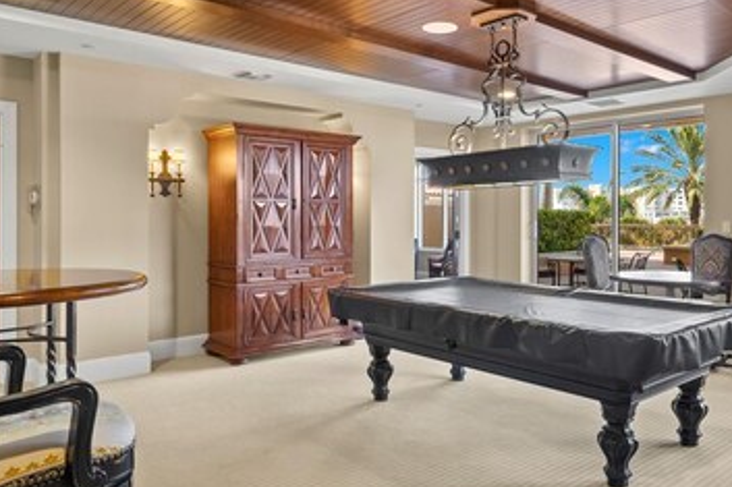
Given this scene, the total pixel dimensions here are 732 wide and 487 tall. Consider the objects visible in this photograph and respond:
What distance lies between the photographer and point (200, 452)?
3.82 meters

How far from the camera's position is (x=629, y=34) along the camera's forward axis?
4.54 m

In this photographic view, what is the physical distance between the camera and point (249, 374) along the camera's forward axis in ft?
18.4

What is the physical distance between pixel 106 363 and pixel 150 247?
3.75 feet

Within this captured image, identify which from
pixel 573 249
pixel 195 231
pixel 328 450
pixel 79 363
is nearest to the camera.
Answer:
pixel 328 450

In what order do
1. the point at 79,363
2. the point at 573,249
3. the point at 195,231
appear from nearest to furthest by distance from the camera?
1. the point at 79,363
2. the point at 195,231
3. the point at 573,249

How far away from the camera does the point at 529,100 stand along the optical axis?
7.20 m

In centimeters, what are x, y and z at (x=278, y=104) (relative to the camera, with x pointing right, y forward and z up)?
(-82, 660, 136)

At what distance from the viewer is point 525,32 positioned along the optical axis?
14.7 feet

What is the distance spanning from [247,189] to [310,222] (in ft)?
2.38

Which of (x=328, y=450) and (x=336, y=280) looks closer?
(x=328, y=450)

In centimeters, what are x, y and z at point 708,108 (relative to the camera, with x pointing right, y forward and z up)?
(347, 636, 137)

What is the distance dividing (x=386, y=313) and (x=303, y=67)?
247cm

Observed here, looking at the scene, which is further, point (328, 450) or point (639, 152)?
point (639, 152)

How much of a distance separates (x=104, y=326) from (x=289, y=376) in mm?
1494

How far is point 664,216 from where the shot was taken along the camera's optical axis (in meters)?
7.47

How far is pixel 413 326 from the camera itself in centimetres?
401

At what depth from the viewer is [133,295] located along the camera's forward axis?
5695 millimetres

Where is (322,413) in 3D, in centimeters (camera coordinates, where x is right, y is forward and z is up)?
(-27, 446, -111)

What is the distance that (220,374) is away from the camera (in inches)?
222

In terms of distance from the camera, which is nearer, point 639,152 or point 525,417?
point 525,417

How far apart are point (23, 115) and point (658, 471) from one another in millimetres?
5138

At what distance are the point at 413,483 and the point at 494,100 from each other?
3032 mm
